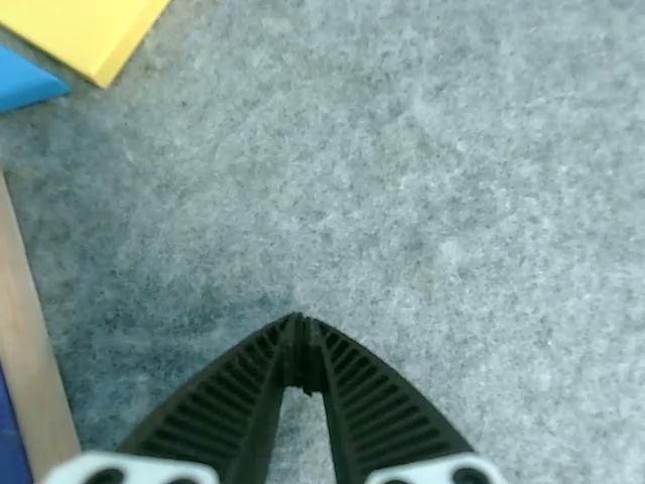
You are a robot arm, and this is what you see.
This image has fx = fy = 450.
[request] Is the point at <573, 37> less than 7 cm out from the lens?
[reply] Nope
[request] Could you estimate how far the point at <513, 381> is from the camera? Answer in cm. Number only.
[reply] 13
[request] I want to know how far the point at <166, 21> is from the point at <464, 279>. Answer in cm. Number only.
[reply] 13
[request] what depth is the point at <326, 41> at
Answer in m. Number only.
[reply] 0.15
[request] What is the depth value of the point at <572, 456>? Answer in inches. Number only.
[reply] 5
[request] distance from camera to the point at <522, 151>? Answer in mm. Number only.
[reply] 141
